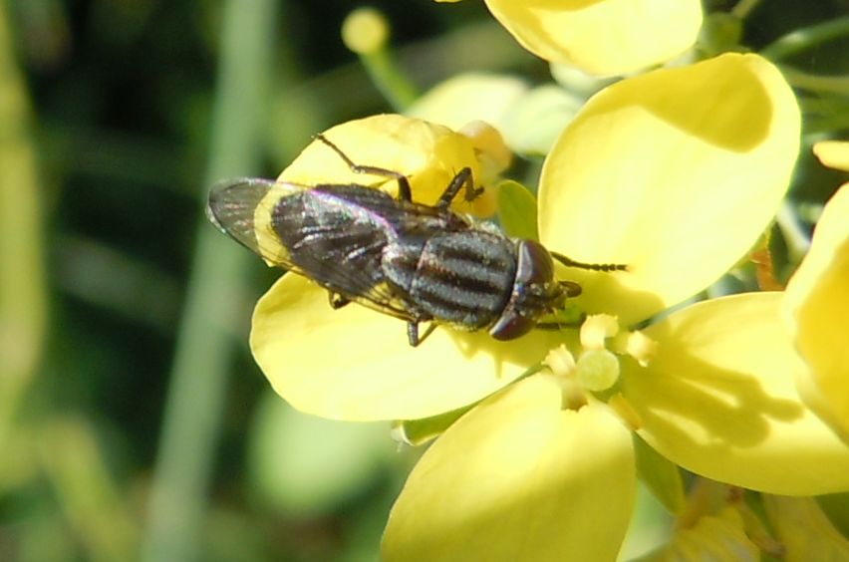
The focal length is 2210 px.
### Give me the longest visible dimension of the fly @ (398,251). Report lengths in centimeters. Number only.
1.0

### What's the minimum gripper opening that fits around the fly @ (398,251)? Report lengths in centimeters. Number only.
0.3

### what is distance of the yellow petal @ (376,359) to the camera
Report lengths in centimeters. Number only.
5.3

